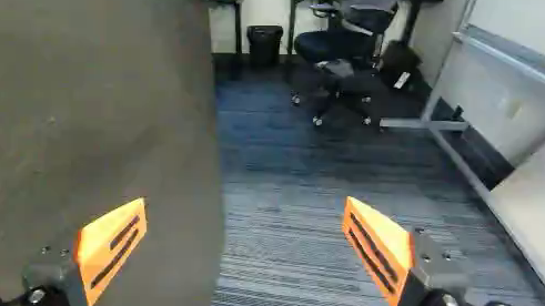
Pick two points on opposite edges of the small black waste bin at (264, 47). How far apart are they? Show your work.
Real size ≈ 30.5 cm
Edges: (250, 47), (279, 47)
Size in pixels = 279 − 250 = 29 px
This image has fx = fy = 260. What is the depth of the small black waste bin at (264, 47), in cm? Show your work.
Depth = focal length × real size / size in pixels = 260 × 30.5 / 29 = 273.4 cm
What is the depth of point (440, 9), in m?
2.137
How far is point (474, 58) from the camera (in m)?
1.700
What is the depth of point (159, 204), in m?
0.451
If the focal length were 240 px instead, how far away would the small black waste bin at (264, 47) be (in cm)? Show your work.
Depth = focal length × real size / size in pixels = 240 × 30.5 / 29 = 252.4 cm
